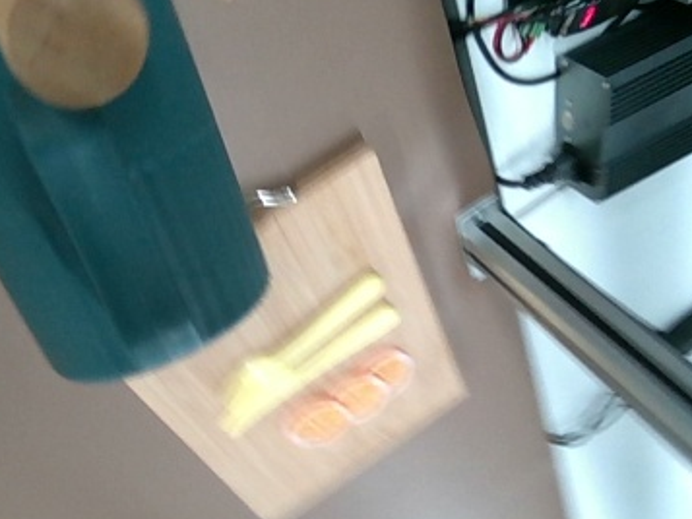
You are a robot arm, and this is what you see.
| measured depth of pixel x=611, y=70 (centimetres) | 57.0 |
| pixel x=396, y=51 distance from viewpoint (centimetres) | 51.7 |
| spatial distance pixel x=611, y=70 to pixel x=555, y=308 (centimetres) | 17.9 |
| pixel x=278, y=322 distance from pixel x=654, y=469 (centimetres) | 86.7 |
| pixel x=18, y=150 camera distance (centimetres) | 15.1 |
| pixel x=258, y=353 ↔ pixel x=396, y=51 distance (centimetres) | 24.5 |
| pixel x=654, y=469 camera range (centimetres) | 119.1 |
